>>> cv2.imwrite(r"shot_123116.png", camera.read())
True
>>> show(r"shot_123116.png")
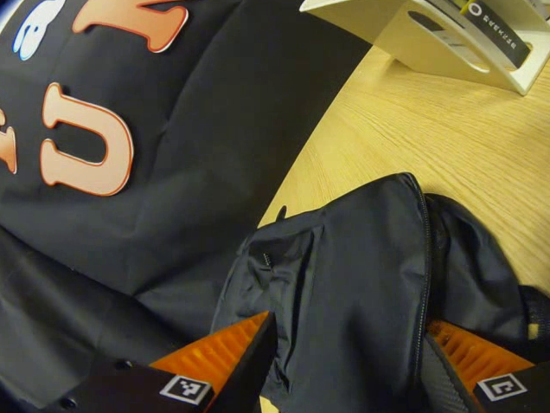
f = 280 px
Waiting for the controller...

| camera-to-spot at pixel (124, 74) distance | 51.1 centimeters. |
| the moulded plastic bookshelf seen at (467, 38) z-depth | 12.5 centimeters. |
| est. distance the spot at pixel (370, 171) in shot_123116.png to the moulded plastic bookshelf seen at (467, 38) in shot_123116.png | 24.5 centimeters. |
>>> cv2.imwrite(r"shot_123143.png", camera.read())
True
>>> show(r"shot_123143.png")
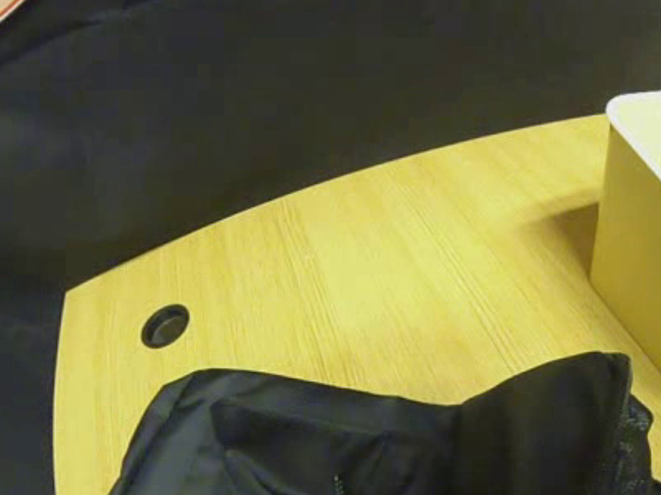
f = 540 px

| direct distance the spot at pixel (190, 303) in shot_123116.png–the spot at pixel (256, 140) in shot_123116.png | 73.9 centimeters. |
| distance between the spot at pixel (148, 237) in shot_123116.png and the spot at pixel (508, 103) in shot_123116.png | 93.4 centimeters. |
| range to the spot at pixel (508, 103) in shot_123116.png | 16.1 centimeters. |
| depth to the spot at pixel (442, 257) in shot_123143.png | 52.7 centimeters. |
